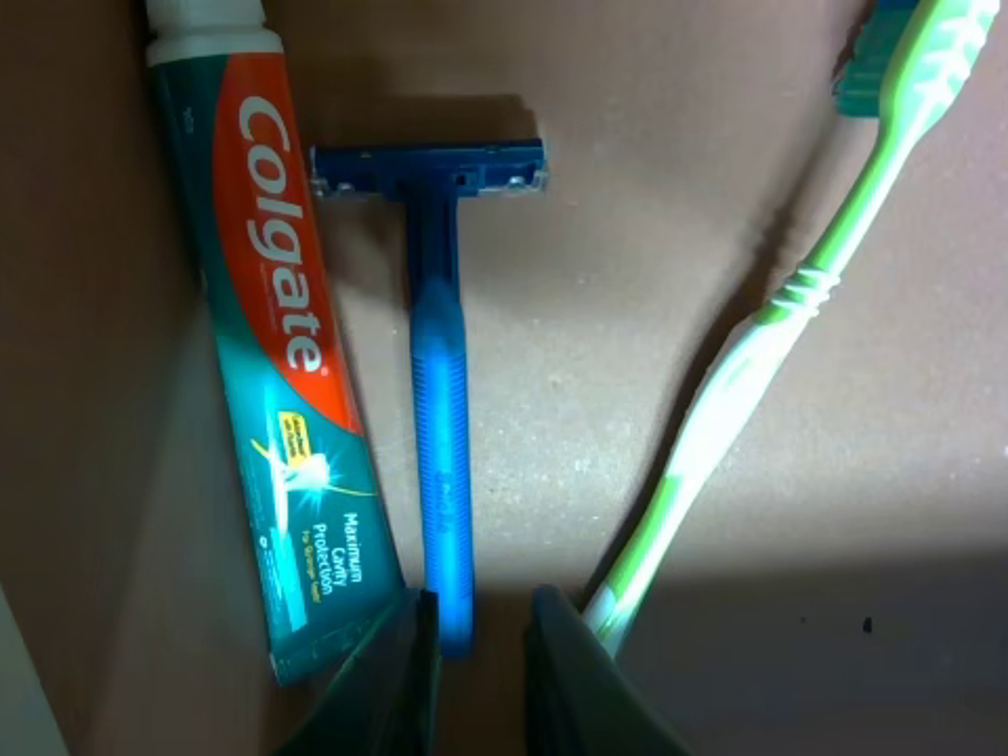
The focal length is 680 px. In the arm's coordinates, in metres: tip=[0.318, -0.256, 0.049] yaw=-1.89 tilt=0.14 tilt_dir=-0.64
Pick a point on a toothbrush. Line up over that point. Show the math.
Toothbrush: pixel (918, 40)
Where the gripper would land: (451, 479)
Error right in the picture ≈ 0.074 m
Error up in the picture ≈ 0.080 m
Picture right, in the arm's axes = (cos(yaw), sin(yaw)) = (cos(-1.89), sin(-1.89)) = (-0.314, -0.949)
Picture up, in the arm's axes = (-sin(yaw), cos(yaw)) = (0.949, -0.314)
Move = error right * picture right + error up * picture up = 0.074 * (-0.314, -0.949) + 0.080 * (0.949, -0.314) = (0.053, -0.095) m
Target = tip + move = (0.318, -0.256) + (0.053, -0.095) = (0.371, -0.351) m
Length of the move = sqrt(0.053^2 + (-0.095)^2) = 0.109 m
Lined up before the move (within 0.02 m)? 0.109 >= 0.02, so no
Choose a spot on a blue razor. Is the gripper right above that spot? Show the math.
Blue razor: pixel (425, 177)
Where the gripper would land: (451, 479)
Error right in the picture ≈ -0.006 m
Error up in the picture ≈ 0.058 m
Picture right, in the arm's axes = (cos(yaw), sin(yaw)) = (cos(-1.89), sin(-1.89)) = (-0.314, -0.949)
Picture up, in the arm's axes = (-sin(yaw), cos(yaw)) = (0.949, -0.314)
Move = error right * picture right + error up * picture up = -0.006 * (-0.314, -0.949) + 0.058 * (0.949, -0.314) = (0.057, -0.013) m
Target = tip + move = (0.318, -0.256) + (0.057, -0.013) = (0.375, -0.269) m
Length of the move = sqrt(0.057^2 + (-0.013)^2) = 0.058 m
Lined up (within 0.02 m)? 0.058 >= 0.02, so no
